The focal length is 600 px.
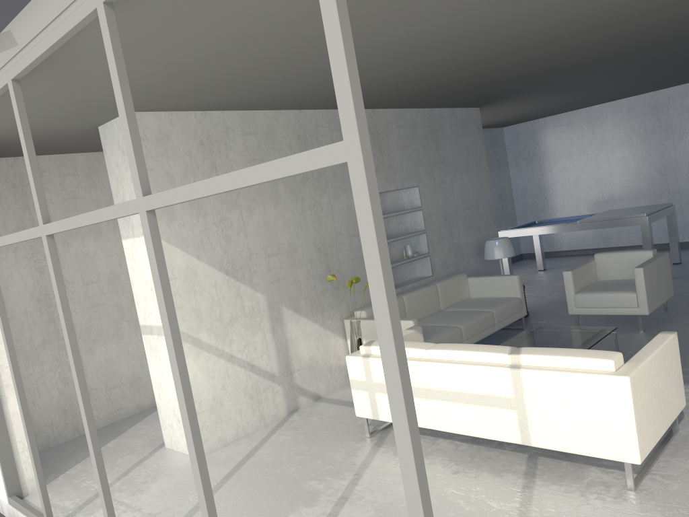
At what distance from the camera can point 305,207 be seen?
17.1 ft

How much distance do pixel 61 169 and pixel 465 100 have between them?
4138 millimetres

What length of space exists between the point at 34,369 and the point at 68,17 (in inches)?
150

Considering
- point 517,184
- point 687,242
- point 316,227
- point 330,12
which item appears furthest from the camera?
point 517,184

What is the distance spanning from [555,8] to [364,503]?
2.96 metres

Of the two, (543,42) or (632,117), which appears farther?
(632,117)

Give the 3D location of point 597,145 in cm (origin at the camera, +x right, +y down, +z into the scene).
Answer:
(424, -189, 998)

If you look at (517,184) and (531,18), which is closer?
(531,18)

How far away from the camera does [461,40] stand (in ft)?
12.2

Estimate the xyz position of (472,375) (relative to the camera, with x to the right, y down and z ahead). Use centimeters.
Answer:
(73, 67, 342)

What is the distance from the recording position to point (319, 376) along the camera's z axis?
5.21m

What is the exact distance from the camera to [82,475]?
438cm

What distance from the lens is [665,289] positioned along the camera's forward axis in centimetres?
578

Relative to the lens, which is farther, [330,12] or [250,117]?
[250,117]

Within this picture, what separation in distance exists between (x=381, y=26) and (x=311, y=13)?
1.77ft

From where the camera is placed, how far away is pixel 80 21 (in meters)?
2.13

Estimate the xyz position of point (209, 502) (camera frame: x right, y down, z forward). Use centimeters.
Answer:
(-49, 89, 217)

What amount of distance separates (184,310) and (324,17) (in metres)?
3.30

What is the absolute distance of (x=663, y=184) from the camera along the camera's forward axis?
9.40 m

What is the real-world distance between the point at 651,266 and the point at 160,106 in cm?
450

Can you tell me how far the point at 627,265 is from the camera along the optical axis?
601cm

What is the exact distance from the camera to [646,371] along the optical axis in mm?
2986

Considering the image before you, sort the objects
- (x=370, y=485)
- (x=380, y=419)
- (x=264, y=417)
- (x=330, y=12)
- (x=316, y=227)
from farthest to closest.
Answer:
(x=316, y=227), (x=264, y=417), (x=380, y=419), (x=370, y=485), (x=330, y=12)
